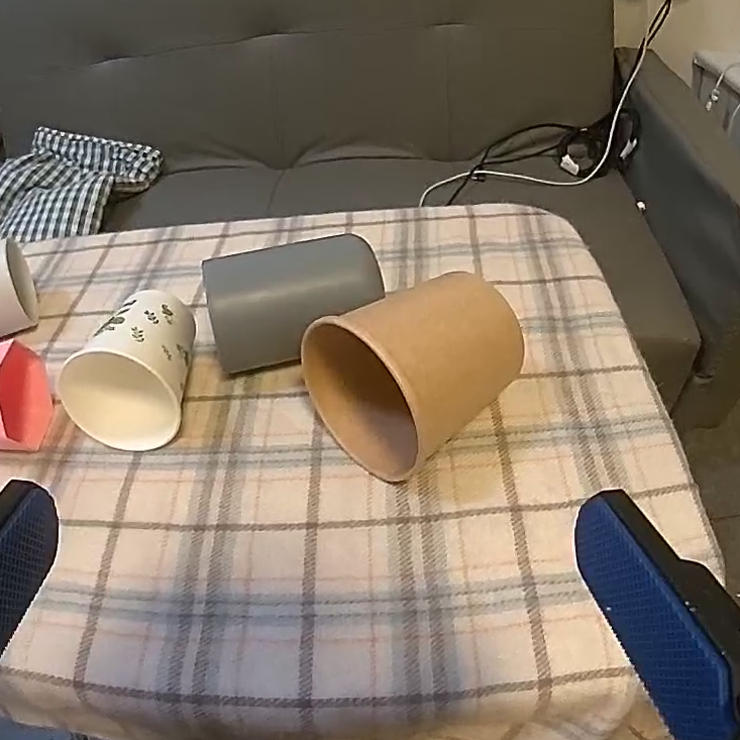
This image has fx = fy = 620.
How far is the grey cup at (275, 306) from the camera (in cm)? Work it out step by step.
True size ≈ 10.2 cm
Opposite edges: (209, 318), (383, 287)
Size in the image = √((383 − 209)² + (318 − 287)²) = 177 px
Distance from the camera = focal length × true size / size in the image = 620 × 10.2 / 177 = 35.7 cm
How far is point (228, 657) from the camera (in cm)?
24.5
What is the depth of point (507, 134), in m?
1.001
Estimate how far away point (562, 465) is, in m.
0.307
